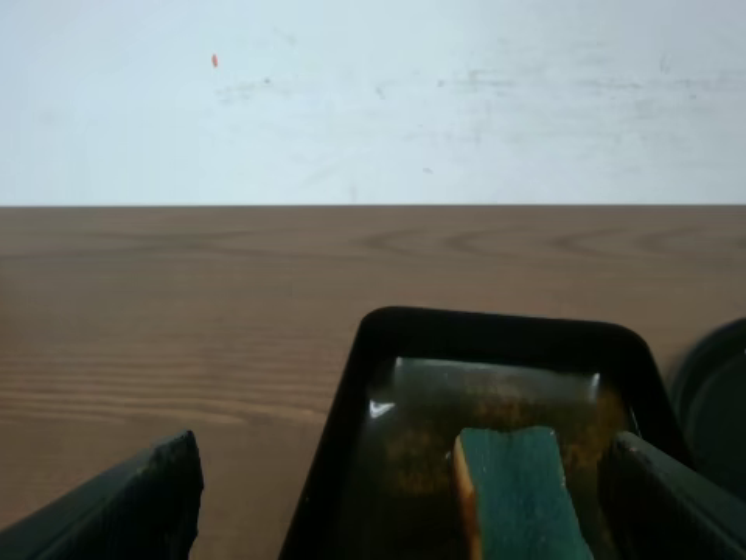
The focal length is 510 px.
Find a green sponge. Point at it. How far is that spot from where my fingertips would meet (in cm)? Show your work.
Where the fingertips would meet: at (397, 459), depth ≈ 9.5 cm
Green sponge: at (518, 497), depth ≈ 23.6 cm
Ahead = object depth − fingertip depth = 23.6 − 9.5 = 14.1 cm
Right of the fingertips ≈ 5.5 cm
Down from the fingertips ≈ 6.8 cm
Distance = √(ahead² + right² + down²) = √(14.1² + 5.5² + 6.8²) = 16.6 cm
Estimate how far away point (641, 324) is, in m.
0.405
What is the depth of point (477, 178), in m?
0.583
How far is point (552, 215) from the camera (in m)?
0.584
